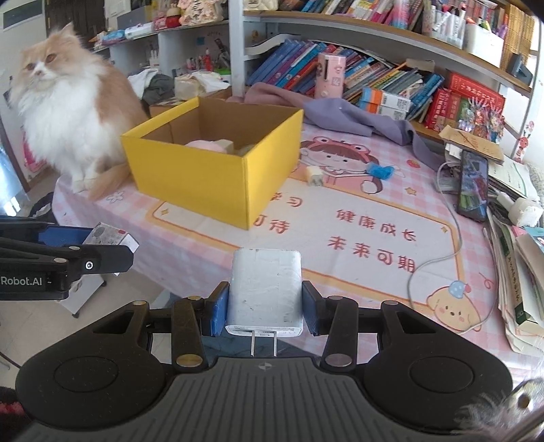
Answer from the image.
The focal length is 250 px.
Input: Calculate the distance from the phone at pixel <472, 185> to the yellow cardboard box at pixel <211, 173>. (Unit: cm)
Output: 52.2
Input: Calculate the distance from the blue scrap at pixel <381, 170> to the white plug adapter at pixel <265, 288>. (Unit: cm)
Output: 44.2
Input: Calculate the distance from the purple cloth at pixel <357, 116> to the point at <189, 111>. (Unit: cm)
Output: 43.7
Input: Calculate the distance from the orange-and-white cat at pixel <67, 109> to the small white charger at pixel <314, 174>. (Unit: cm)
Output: 45.6
